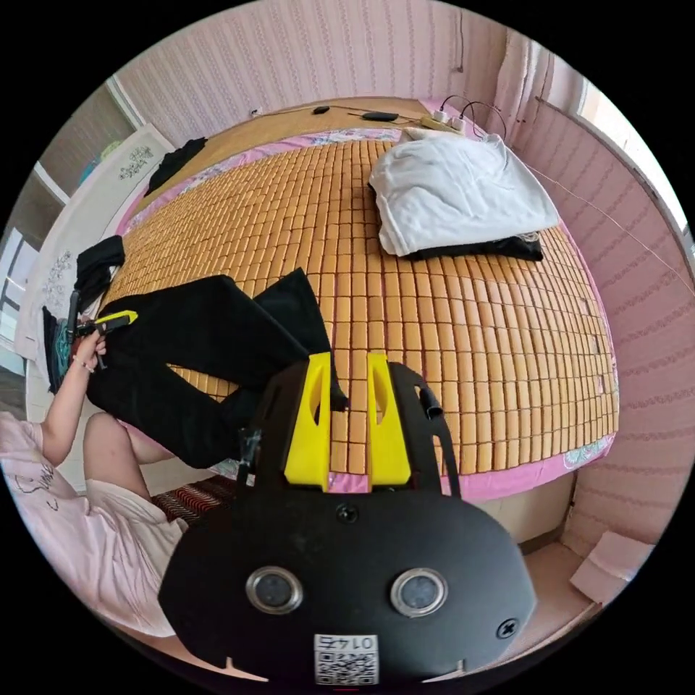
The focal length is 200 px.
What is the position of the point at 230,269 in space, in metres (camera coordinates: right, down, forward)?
(-0.210, -0.151, 0.304)

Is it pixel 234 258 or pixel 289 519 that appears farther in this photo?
pixel 234 258

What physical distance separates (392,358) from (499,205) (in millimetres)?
283

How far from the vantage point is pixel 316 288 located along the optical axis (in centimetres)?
27.0

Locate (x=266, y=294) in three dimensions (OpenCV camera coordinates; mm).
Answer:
(-122, -89, 274)

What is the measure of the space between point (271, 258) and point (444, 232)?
262 millimetres

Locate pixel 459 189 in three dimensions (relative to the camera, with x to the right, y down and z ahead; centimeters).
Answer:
(15.2, -23.1, 20.1)

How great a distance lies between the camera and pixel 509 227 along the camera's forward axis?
0.202 m

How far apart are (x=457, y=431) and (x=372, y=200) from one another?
38.7 cm

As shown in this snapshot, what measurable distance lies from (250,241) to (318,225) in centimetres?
13.1

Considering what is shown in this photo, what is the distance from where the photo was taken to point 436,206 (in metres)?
0.217

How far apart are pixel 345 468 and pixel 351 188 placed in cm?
46.7

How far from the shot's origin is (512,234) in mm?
204

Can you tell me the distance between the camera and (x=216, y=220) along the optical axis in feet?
1.169

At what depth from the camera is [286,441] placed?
0.068 meters

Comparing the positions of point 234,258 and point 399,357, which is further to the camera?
point 234,258

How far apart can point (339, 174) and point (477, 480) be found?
590 mm

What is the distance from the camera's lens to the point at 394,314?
0.248m

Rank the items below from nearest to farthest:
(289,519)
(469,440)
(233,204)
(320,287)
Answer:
(289,519) → (469,440) → (320,287) → (233,204)

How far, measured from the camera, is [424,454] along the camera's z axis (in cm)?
6.4

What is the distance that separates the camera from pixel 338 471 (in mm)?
213

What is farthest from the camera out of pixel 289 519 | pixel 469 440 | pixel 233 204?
pixel 233 204

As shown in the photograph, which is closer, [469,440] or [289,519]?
[289,519]
